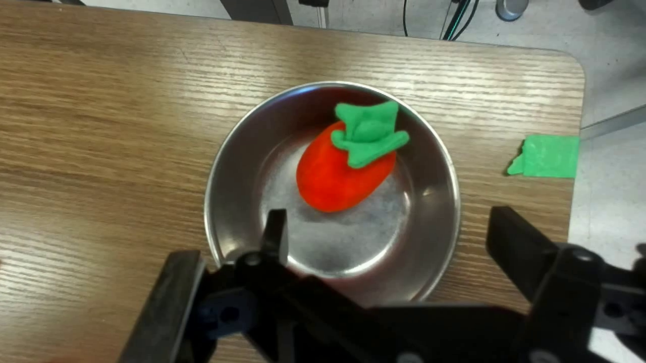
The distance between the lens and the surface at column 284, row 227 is 13.9 cm.
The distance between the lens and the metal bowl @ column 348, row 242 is 22.0 cm.
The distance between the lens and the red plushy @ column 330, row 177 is 17.5 cm.
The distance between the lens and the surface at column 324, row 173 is 17.6 cm.
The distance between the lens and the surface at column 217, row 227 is 18.4 cm.
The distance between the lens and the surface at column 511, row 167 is 21.8 cm.
